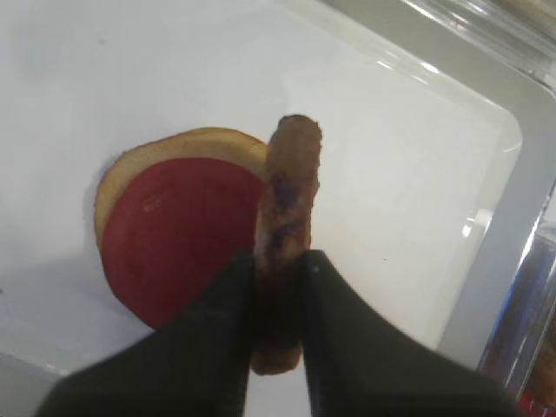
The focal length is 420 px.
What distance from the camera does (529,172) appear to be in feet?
0.794

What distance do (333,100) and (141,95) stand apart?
0.098 meters

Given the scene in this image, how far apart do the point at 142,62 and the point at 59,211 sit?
0.081 meters

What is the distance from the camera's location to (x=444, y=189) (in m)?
0.240

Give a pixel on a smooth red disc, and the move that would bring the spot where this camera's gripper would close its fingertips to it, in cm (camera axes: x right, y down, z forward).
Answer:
[175,239], offset (-4.6, -0.6, 6.3)

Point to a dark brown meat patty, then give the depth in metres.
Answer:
[291, 186], 0.104 metres

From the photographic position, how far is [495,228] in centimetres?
24.5

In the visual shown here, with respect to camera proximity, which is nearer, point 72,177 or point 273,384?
point 72,177

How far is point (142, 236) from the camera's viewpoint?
0.602 feet

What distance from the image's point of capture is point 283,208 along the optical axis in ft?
0.341

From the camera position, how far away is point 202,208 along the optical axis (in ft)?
0.618

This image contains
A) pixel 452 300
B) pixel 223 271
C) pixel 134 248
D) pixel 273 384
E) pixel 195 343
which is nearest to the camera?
pixel 195 343

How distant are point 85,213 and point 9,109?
0.188 feet

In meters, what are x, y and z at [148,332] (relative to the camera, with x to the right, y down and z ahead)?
(-0.064, 0.067, 0.208)

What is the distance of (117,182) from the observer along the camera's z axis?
7.23 inches

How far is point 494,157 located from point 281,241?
0.191m

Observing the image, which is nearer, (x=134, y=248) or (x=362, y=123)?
(x=134, y=248)

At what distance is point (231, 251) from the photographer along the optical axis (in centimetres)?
19.1

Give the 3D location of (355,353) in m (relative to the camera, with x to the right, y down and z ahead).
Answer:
(0.012, 0.025, 0.067)
